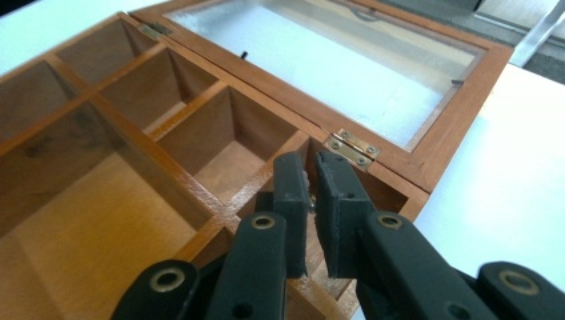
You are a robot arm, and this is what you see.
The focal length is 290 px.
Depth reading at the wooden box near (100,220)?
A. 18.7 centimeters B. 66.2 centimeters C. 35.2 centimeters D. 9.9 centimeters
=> A.
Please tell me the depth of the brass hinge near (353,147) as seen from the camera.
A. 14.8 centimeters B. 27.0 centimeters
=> A.
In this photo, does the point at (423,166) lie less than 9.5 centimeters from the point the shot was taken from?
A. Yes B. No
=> B.
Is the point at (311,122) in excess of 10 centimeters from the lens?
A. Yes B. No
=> A.
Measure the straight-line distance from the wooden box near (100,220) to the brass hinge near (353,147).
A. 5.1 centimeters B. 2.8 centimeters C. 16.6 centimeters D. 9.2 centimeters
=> C.
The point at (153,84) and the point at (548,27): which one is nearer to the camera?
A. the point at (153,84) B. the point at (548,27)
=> A.
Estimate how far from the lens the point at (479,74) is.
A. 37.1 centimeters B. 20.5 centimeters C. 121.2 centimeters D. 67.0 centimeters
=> B.
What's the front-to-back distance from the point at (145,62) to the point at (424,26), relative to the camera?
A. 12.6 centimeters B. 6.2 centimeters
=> B.
